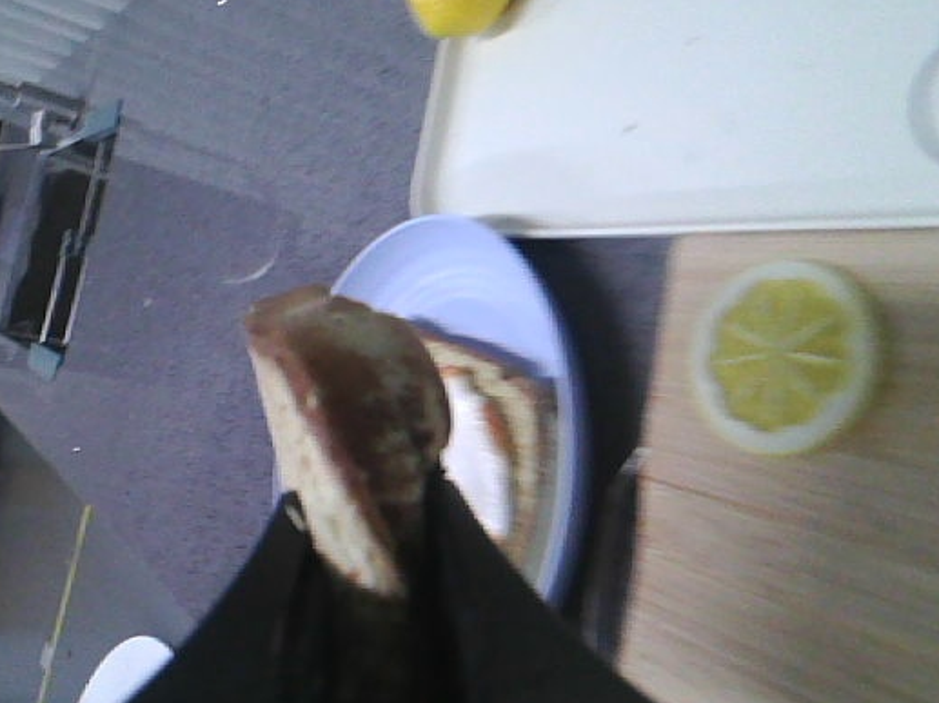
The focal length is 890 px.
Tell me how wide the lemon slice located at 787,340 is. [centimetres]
Approx. 5.5 centimetres
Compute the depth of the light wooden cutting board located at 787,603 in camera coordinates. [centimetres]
Approx. 24.7 centimetres
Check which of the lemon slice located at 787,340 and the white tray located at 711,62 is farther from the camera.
The white tray
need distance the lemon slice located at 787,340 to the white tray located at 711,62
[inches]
Approx. 4.9 inches
